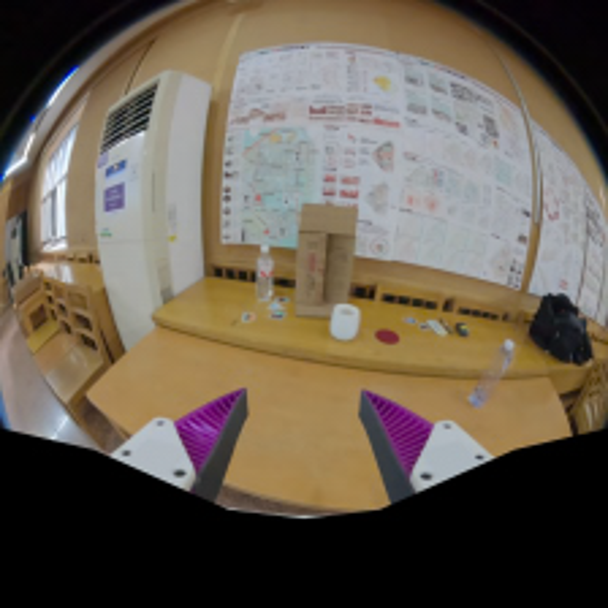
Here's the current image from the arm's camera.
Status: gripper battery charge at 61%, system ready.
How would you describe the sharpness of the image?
Somewhat blurry and low-resolution

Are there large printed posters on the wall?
Yes, large printed posters are mounted on the wall.

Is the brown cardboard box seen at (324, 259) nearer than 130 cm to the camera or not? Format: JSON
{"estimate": true}

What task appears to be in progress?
Possibly tabletop object manipulation with a gripper

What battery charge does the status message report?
The reported battery charge is 61%.

